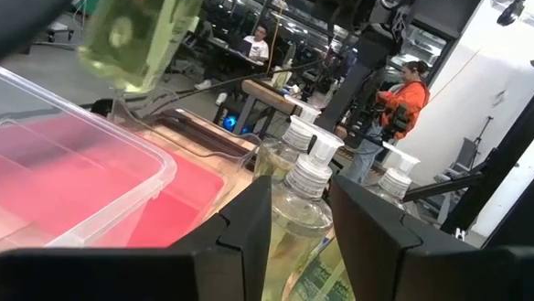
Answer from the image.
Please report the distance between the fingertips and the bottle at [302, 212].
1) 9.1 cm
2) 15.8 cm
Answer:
1)
